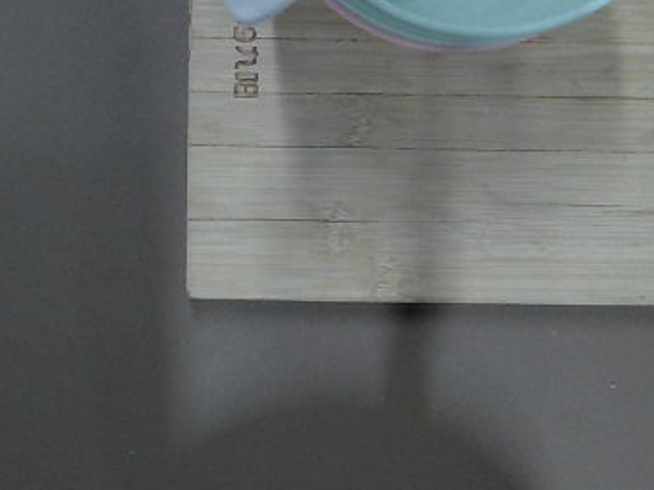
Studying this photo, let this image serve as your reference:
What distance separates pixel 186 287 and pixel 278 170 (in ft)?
0.21

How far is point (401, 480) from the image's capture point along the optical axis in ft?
1.19

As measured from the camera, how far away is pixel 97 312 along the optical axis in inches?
13.84

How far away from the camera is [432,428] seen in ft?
1.19

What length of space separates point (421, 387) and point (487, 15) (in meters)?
0.16

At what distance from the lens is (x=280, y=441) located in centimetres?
35.9

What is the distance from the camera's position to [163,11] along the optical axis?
0.34m

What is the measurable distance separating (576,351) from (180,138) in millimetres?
192

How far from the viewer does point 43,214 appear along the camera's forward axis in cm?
34.7

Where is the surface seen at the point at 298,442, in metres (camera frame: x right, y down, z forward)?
(-0.012, 0.084, 0.359)

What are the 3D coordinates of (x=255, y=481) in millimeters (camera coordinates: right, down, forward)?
(-31, 101, 360)

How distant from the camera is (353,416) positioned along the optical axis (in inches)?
14.15

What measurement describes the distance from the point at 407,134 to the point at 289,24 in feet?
0.22

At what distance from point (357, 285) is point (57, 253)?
12.9cm

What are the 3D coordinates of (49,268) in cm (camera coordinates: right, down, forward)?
(-11.9, 1.0, 34.9)

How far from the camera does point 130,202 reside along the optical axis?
34.8cm

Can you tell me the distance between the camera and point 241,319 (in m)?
0.35

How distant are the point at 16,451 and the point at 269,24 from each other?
0.21m
